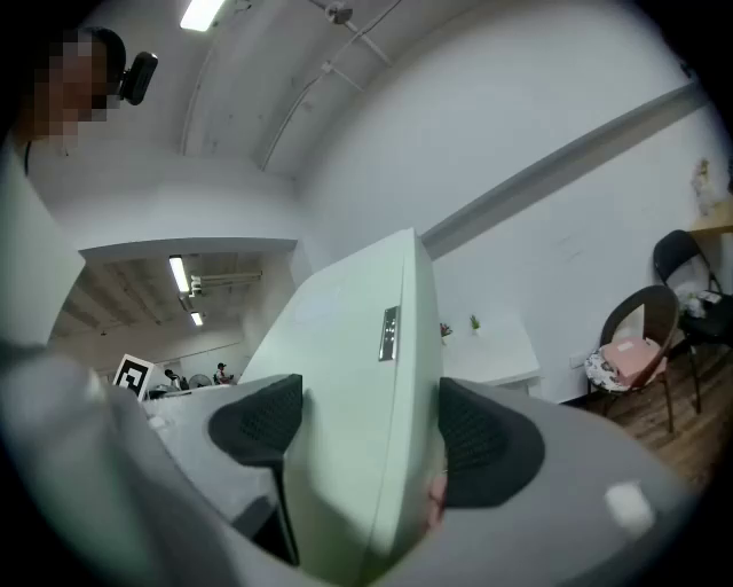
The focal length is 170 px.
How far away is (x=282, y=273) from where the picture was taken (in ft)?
8.449

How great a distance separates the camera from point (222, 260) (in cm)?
277.3

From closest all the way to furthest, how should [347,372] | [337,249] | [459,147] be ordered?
[347,372], [459,147], [337,249]

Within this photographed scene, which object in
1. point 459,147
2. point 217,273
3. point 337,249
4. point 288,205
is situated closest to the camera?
point 459,147

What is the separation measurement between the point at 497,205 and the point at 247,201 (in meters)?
2.141

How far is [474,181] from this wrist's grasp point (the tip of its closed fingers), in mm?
1161

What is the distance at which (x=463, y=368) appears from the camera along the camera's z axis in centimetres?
103.3

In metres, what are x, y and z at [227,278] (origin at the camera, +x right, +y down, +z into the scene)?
(-2.799, -0.290, 2.865)

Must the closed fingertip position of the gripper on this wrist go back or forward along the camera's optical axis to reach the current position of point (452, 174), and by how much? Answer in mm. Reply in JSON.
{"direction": "forward", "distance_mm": 766}

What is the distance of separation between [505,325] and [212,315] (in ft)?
23.707

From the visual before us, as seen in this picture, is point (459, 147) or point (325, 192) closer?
point (459, 147)

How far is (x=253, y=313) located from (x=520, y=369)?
16.927ft

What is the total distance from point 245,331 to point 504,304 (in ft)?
22.447

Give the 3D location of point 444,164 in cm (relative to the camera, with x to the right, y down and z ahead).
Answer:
(47.9, -80.5, 88.9)

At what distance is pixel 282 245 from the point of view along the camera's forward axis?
1.696m

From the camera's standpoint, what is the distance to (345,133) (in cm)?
136.3

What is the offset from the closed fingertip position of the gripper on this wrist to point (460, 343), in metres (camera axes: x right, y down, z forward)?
(0.633, 0.291, 0.960)

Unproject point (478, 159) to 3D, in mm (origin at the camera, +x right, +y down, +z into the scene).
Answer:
(638, -773, 759)

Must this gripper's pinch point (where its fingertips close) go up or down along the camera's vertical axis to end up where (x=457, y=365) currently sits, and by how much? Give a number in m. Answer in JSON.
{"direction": "down", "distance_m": 0.444}

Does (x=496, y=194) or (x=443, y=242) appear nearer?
(x=496, y=194)

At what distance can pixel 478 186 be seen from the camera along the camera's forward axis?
2.621 ft

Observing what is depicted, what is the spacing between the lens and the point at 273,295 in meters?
2.946

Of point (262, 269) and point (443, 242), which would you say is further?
point (262, 269)

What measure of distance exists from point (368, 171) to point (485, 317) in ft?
4.665

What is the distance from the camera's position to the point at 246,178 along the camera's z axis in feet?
4.833

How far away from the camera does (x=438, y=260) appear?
46.92 inches

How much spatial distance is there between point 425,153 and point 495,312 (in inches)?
45.50
